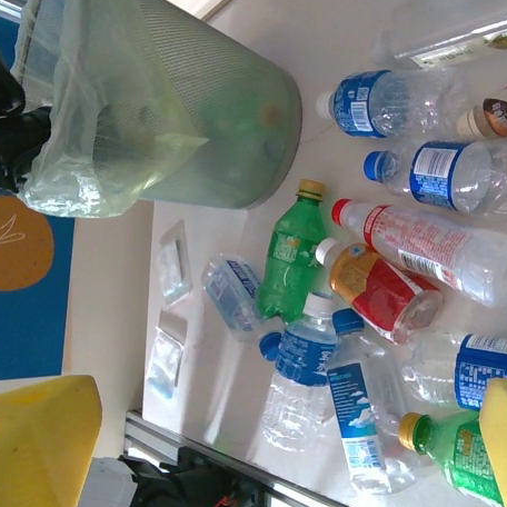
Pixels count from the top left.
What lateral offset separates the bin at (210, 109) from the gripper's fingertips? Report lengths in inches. 3 in left
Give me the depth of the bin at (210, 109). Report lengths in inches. 18 in
